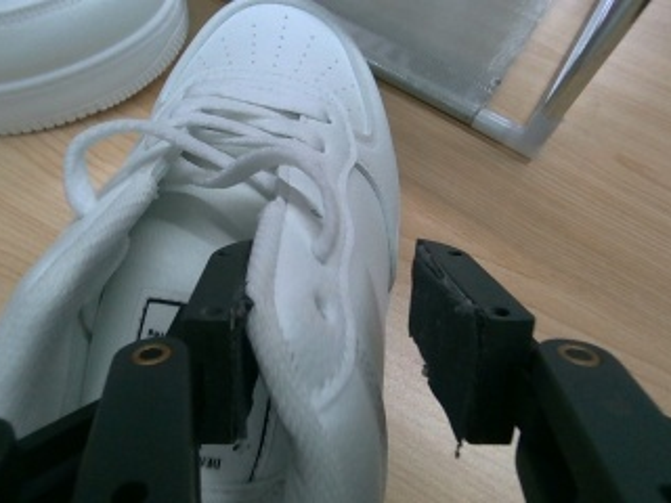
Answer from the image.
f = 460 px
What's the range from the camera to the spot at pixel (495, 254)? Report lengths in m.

It's 0.215 m away.

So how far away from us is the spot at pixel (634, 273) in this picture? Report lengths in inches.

Roughly 8.7 in.

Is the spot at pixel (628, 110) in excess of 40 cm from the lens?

No

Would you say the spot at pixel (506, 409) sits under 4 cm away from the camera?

No

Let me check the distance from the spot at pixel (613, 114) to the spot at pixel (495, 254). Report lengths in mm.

Just about 121 mm.

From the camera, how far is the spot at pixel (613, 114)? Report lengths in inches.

About 10.4 in from the camera.

